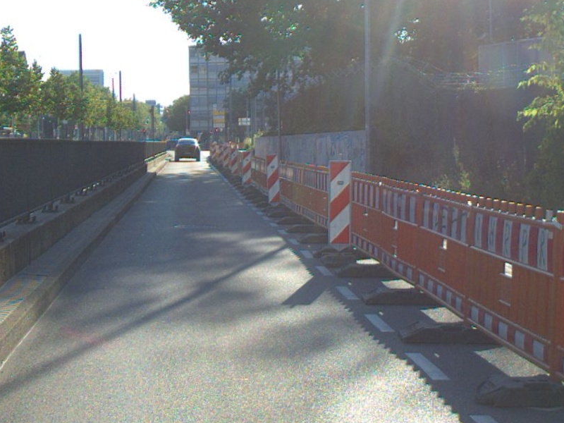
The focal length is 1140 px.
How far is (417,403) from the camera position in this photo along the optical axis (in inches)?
283

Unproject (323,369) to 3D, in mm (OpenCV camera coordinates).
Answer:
(290, 1049, 8092)

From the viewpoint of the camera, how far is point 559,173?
17.1 meters

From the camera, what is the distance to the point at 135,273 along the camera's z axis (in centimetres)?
1362

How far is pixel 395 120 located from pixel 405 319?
25245 millimetres

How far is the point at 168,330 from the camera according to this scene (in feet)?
31.4

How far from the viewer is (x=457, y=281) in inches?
394

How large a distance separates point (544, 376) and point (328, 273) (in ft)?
21.9

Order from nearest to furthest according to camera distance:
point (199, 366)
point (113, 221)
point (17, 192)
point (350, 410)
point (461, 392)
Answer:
point (350, 410) → point (461, 392) → point (199, 366) → point (17, 192) → point (113, 221)

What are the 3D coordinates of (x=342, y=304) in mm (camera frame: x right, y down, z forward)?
(583, 870, 11295)

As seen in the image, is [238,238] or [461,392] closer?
[461,392]

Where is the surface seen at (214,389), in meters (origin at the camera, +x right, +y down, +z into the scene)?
(-0.44, 1.09, 7.43)

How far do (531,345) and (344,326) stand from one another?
243 cm

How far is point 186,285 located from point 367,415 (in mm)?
6052

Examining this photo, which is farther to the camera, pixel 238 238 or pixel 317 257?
pixel 238 238

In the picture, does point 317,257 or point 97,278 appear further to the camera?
point 317,257

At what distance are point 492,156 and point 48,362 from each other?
17.3 meters

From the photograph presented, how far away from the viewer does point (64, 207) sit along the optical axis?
17.5 metres

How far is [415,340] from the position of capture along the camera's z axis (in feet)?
30.0

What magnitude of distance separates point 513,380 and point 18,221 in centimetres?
707

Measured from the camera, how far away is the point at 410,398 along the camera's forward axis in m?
7.22

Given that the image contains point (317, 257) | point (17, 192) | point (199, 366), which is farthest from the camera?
point (317, 257)

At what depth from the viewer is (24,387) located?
7208mm
